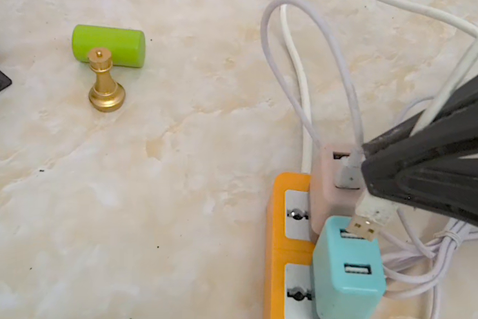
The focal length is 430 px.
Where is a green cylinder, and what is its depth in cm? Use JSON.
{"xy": [126, 42], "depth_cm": 36.7}
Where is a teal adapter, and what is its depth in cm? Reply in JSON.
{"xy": [349, 279], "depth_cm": 19.5}
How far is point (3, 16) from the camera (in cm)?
41.8
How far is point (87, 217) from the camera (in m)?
0.298
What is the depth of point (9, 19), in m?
0.417
